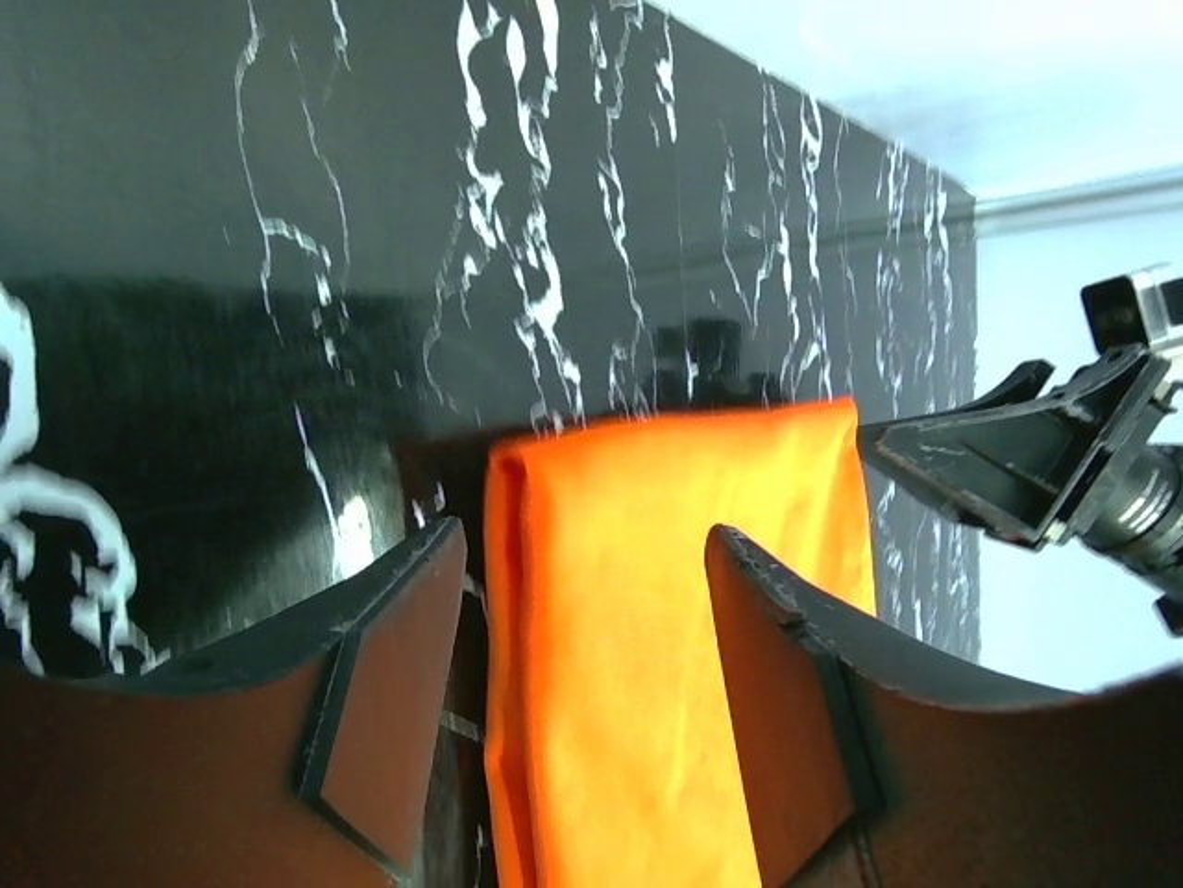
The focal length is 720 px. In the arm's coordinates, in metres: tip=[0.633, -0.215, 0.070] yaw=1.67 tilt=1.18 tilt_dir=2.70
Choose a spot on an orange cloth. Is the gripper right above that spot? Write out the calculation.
Orange cloth: at (610, 744)
Going straight down, the gripper lands at: (428, 531)
Gap right in the image ≈ 0.048 m
Gap up in the image ≈ -0.060 m
Image right, in the arm's axes = (cos(yaw), sin(yaw)) = (cos(1.67), sin(1.67)) = (-0.099, 0.995)
Image up, in the arm's axes = (-sin(yaw), cos(yaw)) = (-0.995, -0.099)
Move = gap right × image right + gap up × image up = 0.048 × (-0.099, 0.995) + (-0.060) × (-0.995, -0.099) = (0.055, 0.054) m
Target = tip + move = (0.633, -0.215) + (0.055, 0.054) = (0.688, -0.161) m
Distance to move = √(0.055² + 0.054²) = 0.077 m
Lined up (within 0.02 m)? 0.077 ≥ 0.02, so no
